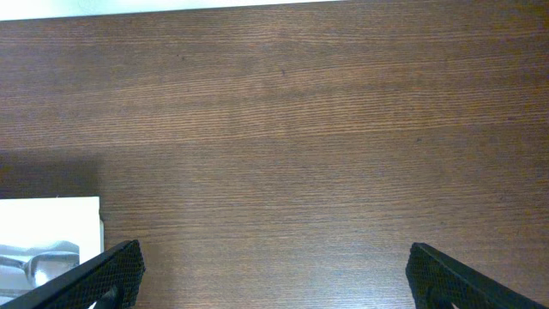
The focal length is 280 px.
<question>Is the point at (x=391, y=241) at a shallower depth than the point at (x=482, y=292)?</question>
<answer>No.</answer>
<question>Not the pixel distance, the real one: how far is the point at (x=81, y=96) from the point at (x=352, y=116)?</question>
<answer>0.300 m.</answer>
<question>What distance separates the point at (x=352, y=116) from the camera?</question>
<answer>0.299 m.</answer>
